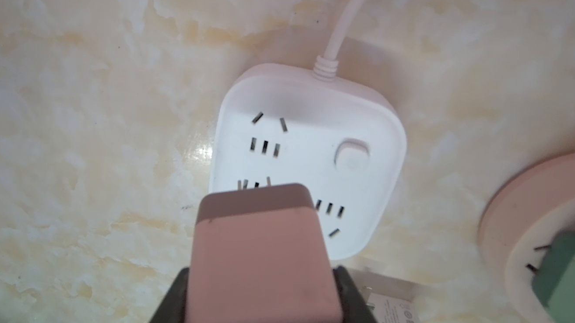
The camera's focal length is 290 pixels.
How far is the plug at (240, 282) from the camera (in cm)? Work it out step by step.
Real span ≈ 3.9 cm
Opposite edges: (187, 289), (332, 271)
Span in pixels = √((332 - 187)² + (289 - 271)²) = 146 px
Distance = focal length × real span / span in pixels = 290 × 3.9 / 146 = 7.7 cm
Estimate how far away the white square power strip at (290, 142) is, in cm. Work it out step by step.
Real span ≈ 9.8 cm
Opposite edges: (221, 106), (391, 194)
Span in pixels = √((391 - 221)² + (194 - 106)²) = 191 px
Distance = focal length × real span / span in pixels = 290 × 9.8 / 191 = 14.9 cm
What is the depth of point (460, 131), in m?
0.165
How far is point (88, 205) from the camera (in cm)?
23.3
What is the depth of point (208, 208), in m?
0.101
